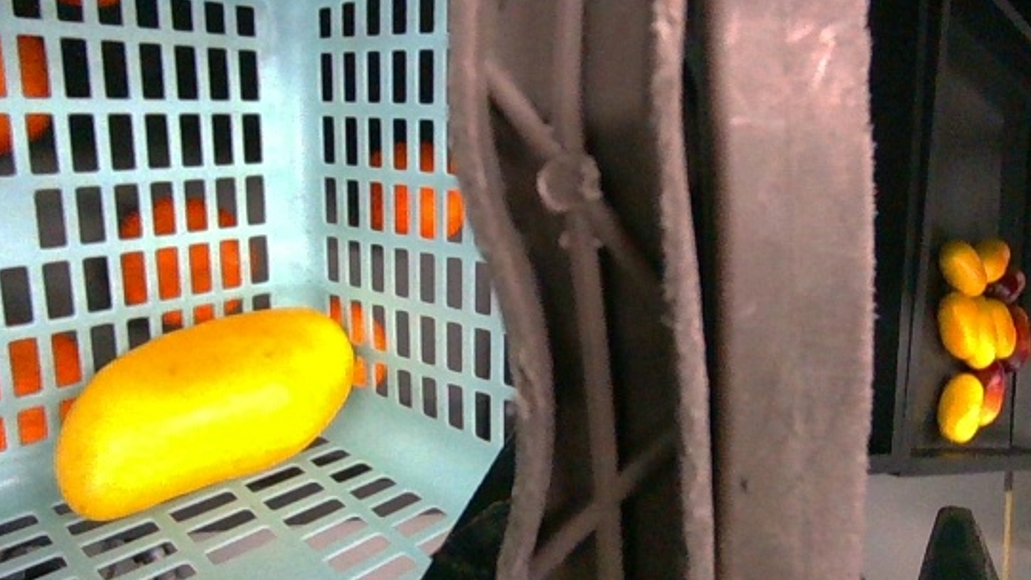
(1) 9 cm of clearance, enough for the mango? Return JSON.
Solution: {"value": true}
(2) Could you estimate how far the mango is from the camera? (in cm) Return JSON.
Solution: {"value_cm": 27.7}
